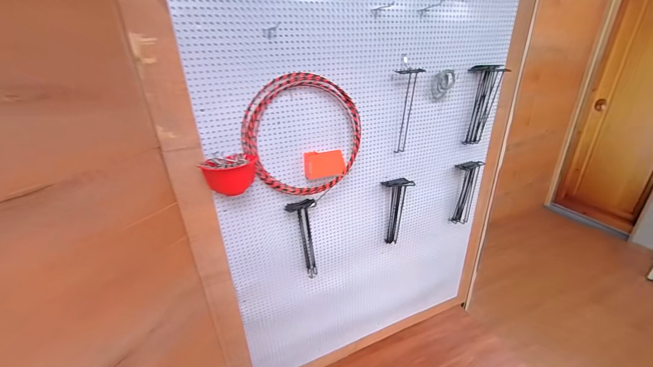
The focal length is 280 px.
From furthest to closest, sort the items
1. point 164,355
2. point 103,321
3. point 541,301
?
point 541,301 > point 164,355 > point 103,321

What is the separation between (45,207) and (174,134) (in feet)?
1.044

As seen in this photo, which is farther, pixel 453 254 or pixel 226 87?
pixel 453 254

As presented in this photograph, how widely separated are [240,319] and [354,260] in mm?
516

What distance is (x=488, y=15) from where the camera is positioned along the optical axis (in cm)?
105.0

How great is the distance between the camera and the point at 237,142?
2.801 feet

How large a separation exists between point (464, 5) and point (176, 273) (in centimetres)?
131.7

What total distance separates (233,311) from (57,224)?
637mm

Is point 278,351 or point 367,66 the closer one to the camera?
point 367,66

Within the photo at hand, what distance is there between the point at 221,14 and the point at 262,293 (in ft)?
3.101

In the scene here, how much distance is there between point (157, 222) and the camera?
0.814 m

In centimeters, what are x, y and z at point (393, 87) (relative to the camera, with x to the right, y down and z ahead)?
(23.7, -33.9, 100.3)

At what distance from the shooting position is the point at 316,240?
3.641 ft

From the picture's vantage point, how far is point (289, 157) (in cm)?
94.4

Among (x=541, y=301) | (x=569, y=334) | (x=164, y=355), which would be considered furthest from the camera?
(x=541, y=301)

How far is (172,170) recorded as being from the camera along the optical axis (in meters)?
0.810

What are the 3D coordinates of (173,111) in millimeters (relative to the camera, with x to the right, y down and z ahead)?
(-414, -194, 771)

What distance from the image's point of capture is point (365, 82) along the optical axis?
0.964m

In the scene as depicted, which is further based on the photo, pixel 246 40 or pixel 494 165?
pixel 494 165

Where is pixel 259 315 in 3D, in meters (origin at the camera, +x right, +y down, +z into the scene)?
(-0.275, 0.541, 1.163)

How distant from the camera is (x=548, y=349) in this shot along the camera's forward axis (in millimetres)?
1763

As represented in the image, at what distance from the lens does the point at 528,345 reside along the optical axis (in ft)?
5.966

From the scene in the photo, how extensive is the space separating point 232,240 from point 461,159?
1020mm
